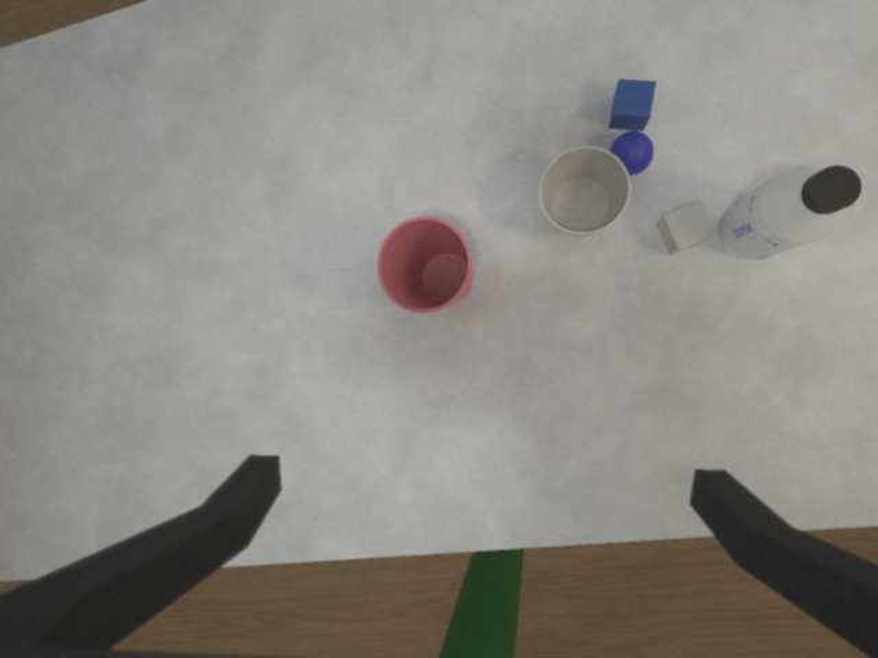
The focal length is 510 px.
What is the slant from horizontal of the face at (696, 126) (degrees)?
about 0°
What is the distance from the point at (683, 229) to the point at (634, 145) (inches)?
about 3 inches
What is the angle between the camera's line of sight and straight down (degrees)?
about 12°
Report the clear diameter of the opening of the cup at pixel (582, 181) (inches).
about 3 inches
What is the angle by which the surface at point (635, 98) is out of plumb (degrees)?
about 90°
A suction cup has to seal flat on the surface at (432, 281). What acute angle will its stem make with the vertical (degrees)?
about 0°
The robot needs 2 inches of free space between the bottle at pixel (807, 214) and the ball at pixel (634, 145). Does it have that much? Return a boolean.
true
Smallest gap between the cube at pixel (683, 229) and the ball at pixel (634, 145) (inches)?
about 2 inches
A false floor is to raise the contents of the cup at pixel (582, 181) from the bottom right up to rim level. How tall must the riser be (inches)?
about 2 inches
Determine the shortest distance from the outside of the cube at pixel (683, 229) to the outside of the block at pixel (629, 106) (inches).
about 3 inches
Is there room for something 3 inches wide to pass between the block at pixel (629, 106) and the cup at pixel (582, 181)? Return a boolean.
false
